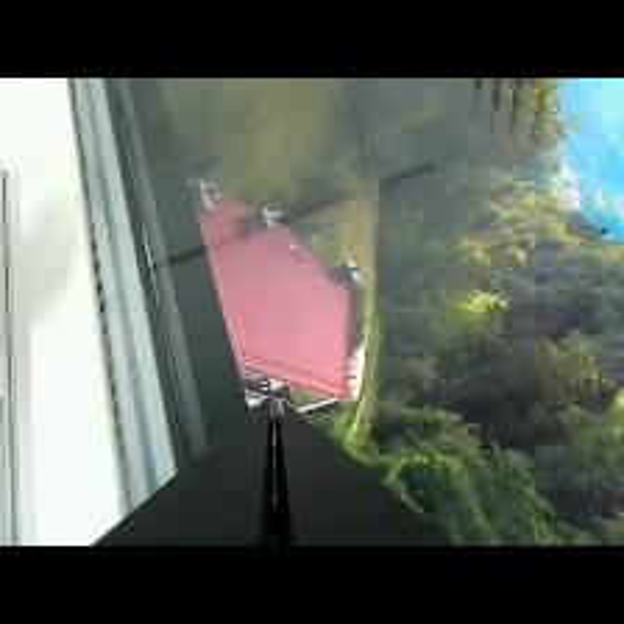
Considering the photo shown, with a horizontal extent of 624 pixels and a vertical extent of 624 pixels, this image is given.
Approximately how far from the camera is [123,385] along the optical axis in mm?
523

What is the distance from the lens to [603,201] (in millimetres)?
507

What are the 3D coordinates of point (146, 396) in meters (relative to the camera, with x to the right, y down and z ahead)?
(-0.096, 0.040, 0.490)

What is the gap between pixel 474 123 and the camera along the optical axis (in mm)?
592

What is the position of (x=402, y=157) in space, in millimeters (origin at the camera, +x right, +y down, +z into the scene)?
(122, -174, 593)

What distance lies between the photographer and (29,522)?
0.480 meters

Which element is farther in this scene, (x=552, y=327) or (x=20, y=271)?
(x=20, y=271)

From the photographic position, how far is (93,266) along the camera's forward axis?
24.27 inches

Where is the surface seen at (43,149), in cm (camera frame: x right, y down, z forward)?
(-26.5, -22.8, 74.4)

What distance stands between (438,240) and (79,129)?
451 millimetres

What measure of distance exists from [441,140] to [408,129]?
0.037 meters

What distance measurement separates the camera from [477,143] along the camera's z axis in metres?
0.578

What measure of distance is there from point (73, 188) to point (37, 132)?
0.432 ft

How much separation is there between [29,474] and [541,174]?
486 mm

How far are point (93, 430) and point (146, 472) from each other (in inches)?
2.99

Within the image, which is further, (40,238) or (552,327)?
(40,238)

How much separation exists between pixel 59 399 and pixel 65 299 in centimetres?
11.0

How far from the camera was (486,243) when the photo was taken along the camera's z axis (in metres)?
0.512

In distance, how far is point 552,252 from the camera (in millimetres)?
491

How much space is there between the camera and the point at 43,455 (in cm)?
51.0
